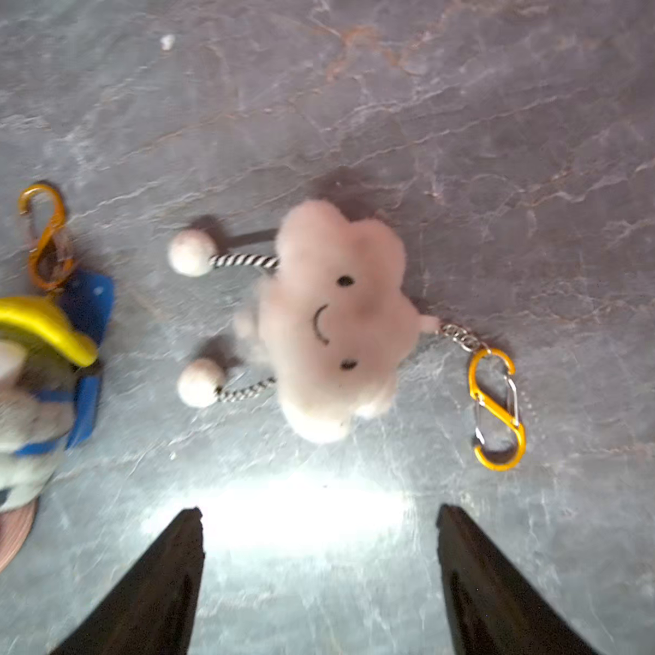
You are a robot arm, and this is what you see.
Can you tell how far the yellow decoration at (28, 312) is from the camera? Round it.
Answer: Around 0.16 metres.
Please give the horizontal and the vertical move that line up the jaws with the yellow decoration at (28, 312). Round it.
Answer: Left: 0.12 metres, up: 0.02 metres.
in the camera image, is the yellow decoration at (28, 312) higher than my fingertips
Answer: Yes.
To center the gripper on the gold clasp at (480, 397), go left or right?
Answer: Right.
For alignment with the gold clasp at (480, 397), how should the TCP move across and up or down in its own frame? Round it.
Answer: Right: 0.08 metres, down: 0.02 metres.
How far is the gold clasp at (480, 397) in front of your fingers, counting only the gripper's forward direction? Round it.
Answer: Around 0.08 metres.
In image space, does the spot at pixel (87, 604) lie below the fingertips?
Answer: Yes.
